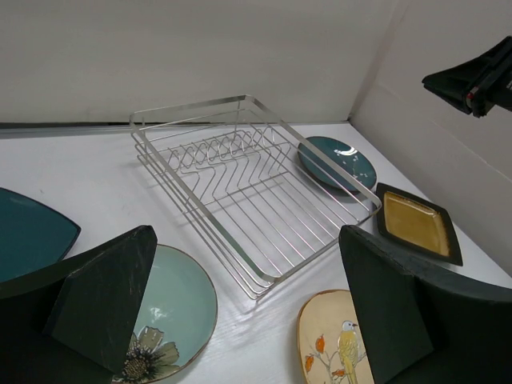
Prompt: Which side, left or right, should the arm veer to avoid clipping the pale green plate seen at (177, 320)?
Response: right

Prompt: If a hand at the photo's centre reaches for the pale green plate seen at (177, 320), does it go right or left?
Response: left

